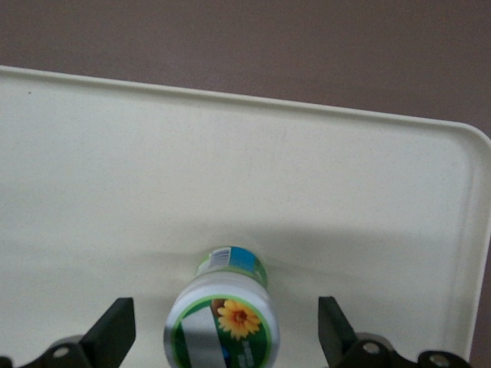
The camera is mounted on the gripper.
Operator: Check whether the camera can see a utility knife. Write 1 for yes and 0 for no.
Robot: 0
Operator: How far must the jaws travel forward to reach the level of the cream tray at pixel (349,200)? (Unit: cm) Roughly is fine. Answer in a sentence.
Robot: It's 7 centimetres.
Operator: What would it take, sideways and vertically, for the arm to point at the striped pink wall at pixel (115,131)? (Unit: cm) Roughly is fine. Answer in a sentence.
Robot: This image doesn't seem to have a striped pink wall in it.
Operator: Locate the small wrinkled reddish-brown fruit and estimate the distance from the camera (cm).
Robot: This photo doesn't show any small wrinkled reddish-brown fruit.
